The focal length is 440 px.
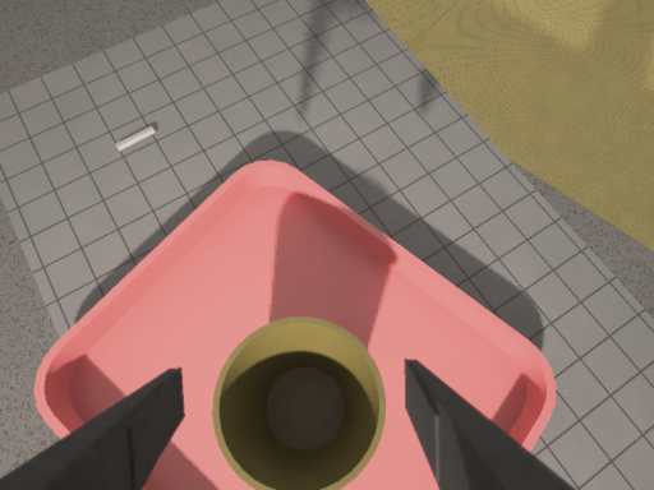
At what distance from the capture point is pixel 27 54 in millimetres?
377

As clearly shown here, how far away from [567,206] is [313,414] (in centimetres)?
23.8

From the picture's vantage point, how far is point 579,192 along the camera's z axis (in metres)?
1.087

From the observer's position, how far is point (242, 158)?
34.1 centimetres

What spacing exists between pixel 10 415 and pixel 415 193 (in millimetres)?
304

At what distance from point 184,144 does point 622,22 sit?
1.482 metres

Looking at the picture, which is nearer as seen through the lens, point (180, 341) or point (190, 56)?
point (180, 341)

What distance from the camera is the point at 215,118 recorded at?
0.355m

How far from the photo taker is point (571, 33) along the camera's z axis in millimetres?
1279

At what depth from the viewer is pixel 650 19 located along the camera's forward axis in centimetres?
130.4

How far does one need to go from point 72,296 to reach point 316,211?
0.176m

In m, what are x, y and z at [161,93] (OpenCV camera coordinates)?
(-0.136, -0.124, 0.363)

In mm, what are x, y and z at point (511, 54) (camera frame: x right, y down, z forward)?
(520, -538, 1247)

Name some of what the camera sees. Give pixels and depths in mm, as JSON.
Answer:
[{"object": "tray", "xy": [267, 276], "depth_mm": 304}, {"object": "cup", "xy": [299, 406], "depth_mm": 269}]

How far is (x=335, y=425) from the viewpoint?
26.6 centimetres

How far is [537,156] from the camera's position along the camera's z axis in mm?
1124

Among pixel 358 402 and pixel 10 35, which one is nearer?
pixel 358 402

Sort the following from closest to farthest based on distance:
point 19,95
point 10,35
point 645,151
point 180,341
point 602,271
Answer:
point 180,341 → point 602,271 → point 19,95 → point 10,35 → point 645,151
